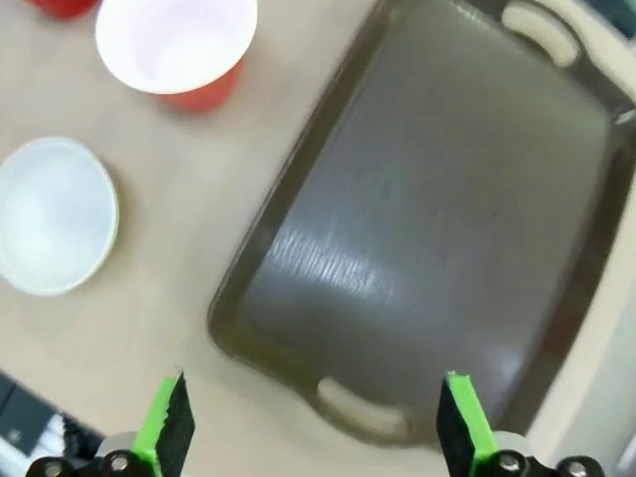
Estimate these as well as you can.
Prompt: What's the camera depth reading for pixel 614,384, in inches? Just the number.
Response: 53

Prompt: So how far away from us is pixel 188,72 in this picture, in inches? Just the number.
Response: 10

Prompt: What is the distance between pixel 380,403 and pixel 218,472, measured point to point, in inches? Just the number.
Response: 6

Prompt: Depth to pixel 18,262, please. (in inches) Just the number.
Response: 12

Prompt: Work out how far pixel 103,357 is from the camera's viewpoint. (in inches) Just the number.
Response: 13

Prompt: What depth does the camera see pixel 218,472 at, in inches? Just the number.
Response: 14

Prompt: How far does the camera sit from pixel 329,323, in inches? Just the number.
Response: 14

